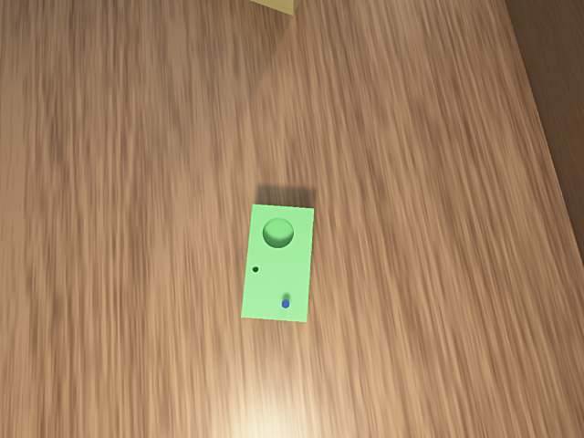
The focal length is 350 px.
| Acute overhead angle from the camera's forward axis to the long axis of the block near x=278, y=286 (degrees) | 4 |
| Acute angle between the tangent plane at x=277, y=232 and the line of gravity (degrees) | 90 |
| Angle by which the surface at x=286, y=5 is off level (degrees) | 90 |
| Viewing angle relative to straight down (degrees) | 12 |
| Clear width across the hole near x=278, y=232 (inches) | 1 |
